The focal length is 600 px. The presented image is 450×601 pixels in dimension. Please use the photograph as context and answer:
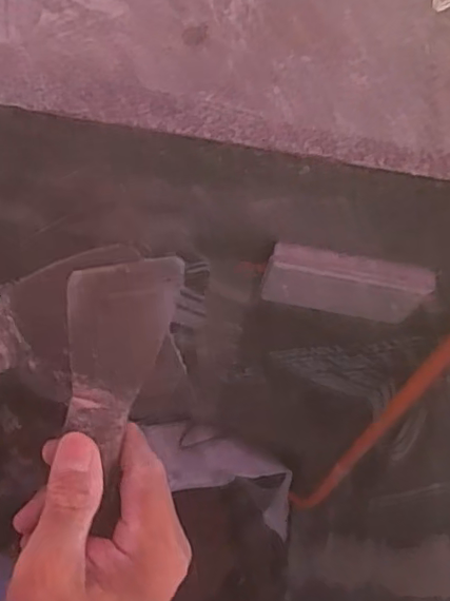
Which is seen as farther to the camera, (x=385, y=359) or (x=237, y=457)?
(x=237, y=457)

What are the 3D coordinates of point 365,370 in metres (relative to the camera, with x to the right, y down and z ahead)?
(0.182, 0.092, 0.795)

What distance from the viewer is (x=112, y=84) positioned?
1.167 ft

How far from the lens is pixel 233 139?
34.6 cm

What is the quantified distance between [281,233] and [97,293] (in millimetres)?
203

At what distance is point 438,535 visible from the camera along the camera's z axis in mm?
554

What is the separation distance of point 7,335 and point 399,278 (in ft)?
0.905

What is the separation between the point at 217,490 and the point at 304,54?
46.04 inches

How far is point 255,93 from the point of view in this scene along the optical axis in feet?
1.184

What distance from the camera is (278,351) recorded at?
30.88 inches

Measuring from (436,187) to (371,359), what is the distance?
0.417m

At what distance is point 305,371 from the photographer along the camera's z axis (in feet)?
2.765

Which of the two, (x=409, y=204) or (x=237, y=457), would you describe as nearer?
(x=409, y=204)

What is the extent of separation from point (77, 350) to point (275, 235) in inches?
8.22

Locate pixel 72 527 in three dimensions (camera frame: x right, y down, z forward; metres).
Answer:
(-0.065, 0.096, 0.247)

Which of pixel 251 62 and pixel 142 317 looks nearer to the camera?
pixel 142 317

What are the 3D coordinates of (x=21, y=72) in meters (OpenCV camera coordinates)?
(-0.120, -0.134, 0.355)

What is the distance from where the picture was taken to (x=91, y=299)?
0.255m

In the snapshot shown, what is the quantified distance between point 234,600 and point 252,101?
4.003 feet

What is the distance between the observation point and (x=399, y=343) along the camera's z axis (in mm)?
682

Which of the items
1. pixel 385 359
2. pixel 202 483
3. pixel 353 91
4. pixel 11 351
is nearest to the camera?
pixel 11 351

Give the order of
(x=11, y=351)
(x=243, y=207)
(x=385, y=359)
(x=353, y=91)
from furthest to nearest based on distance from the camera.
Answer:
(x=385, y=359) → (x=243, y=207) → (x=353, y=91) → (x=11, y=351)

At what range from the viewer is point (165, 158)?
37.0 cm
